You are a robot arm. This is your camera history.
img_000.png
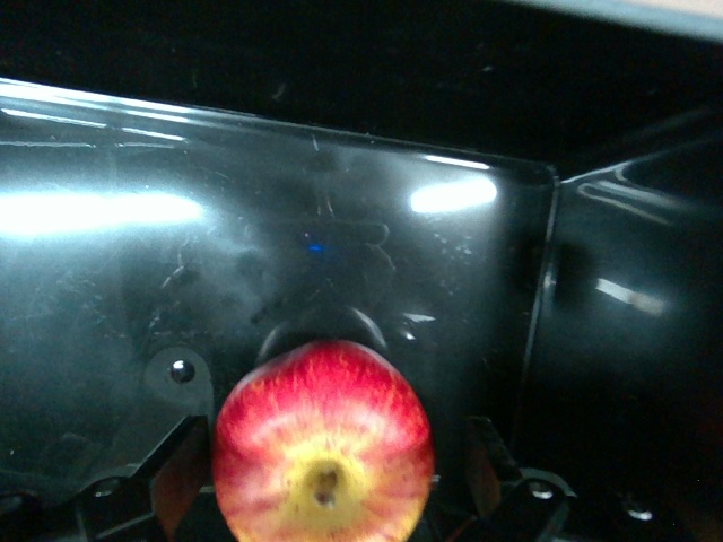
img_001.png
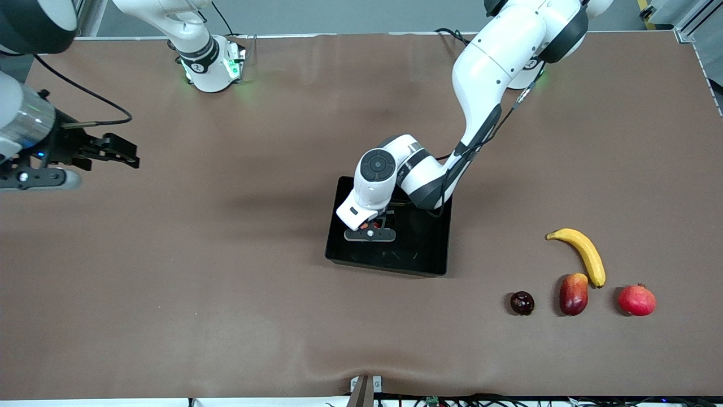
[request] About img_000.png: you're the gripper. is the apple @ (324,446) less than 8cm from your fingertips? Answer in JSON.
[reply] {"estimate": true}
